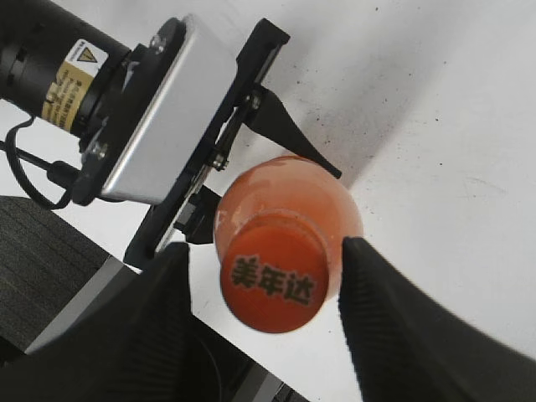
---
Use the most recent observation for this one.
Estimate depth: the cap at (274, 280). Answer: 10.5 centimetres
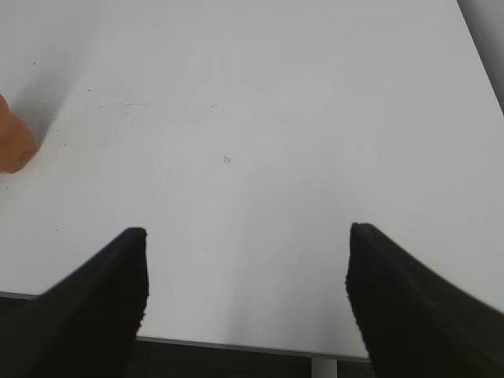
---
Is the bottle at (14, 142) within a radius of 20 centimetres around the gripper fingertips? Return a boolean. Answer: false
